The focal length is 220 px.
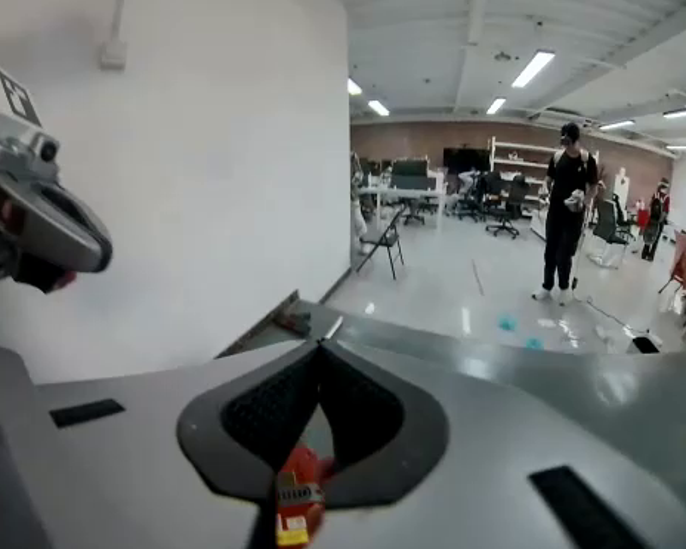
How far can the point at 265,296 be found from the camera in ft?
4.33

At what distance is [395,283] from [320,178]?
4.599ft

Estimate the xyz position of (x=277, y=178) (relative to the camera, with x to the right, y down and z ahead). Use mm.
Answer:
(-377, -543, 1156)

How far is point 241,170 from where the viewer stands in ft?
3.00

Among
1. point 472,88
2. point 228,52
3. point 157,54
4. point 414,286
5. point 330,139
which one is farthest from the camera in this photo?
point 472,88

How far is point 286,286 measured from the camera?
149.3 cm

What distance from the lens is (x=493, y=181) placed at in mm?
4186

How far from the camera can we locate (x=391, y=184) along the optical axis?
3.70 meters

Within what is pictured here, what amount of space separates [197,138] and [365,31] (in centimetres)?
263.8

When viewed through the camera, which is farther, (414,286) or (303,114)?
(414,286)

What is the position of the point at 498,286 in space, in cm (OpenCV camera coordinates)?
(172.4, 18.8, 225.7)

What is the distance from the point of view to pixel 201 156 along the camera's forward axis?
2.307ft

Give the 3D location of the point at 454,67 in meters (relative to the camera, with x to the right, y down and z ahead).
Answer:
(1.809, -3.039, 2.318)

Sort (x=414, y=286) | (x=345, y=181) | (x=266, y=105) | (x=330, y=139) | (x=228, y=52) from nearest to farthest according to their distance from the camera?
(x=228, y=52), (x=266, y=105), (x=330, y=139), (x=345, y=181), (x=414, y=286)

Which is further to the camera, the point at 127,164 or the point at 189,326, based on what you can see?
the point at 189,326

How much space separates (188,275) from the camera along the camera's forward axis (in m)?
0.82

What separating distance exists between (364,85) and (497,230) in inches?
148.44

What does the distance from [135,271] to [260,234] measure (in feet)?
2.15

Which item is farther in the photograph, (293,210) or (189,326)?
(293,210)

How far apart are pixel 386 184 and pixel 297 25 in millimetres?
3154

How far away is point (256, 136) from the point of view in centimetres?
92.5

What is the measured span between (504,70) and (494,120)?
2151 millimetres

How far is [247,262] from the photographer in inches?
44.11
